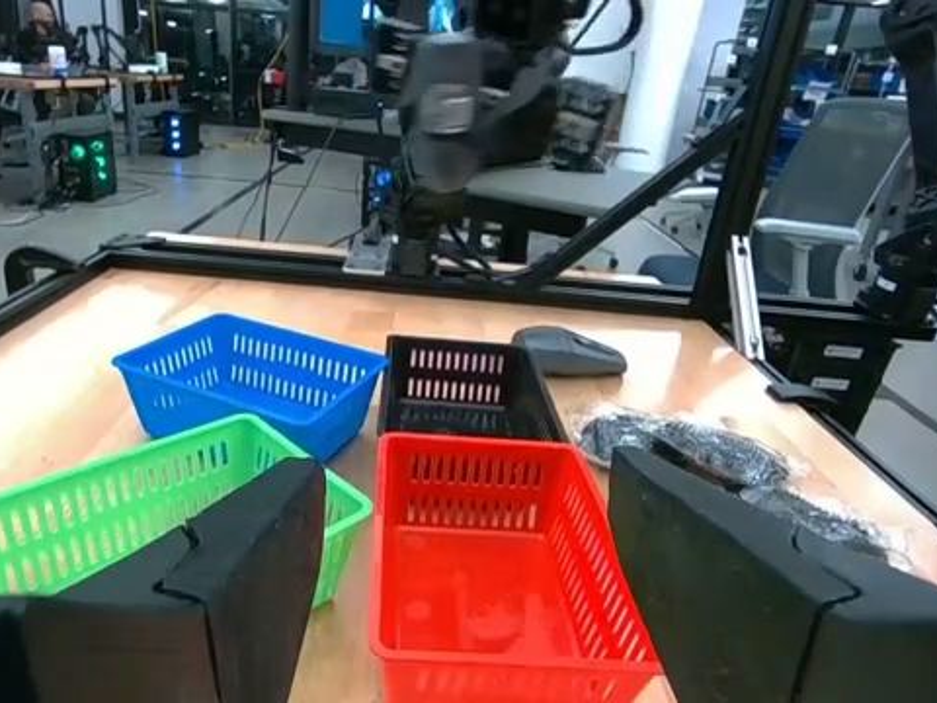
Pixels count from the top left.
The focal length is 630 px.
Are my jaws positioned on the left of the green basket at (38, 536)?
no

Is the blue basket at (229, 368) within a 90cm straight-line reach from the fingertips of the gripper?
yes

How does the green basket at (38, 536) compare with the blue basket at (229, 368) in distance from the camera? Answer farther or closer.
closer

